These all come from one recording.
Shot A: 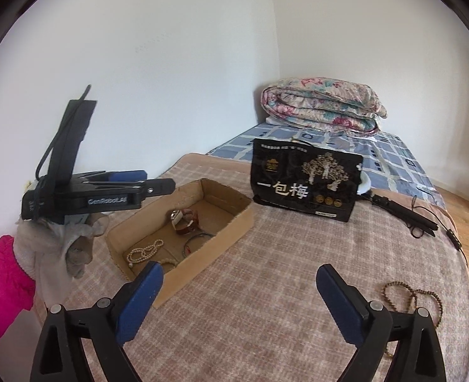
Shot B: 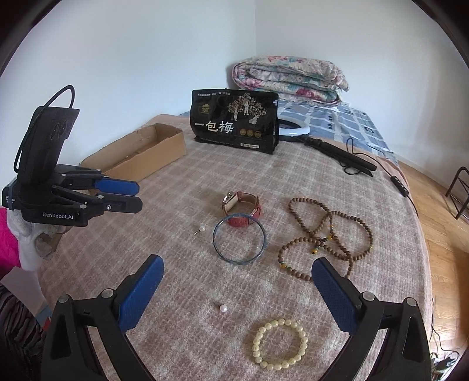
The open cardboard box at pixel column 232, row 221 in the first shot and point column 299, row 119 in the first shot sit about 94 cm from each other.
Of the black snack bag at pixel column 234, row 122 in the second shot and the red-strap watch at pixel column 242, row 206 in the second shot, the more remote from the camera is the black snack bag.
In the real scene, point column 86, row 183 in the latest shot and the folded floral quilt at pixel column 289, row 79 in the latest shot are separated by 115 cm, point to point.
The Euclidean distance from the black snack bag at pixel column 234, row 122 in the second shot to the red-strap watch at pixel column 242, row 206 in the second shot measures 24 cm.
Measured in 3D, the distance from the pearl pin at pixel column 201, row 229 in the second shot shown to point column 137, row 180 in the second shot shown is 20 cm.
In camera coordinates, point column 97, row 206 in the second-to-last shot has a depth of 13 cm.
